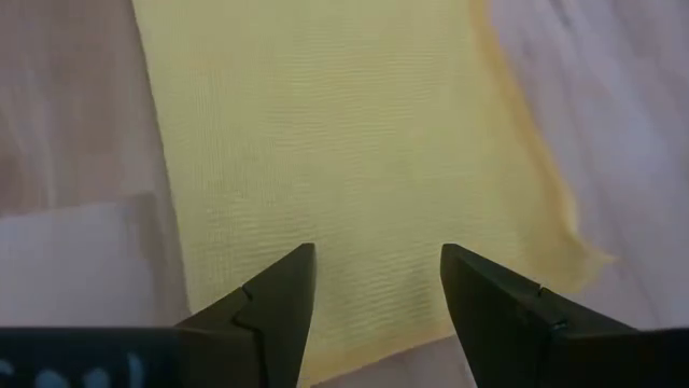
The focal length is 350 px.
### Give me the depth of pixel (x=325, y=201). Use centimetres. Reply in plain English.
Estimated at 12.7 centimetres.

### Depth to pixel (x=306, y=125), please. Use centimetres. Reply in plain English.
Maybe 13.3 centimetres.

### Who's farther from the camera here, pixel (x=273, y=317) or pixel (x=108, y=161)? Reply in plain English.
Pixel (x=108, y=161), by depth.

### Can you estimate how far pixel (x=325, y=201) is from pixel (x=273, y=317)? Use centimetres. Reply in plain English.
6.5 centimetres

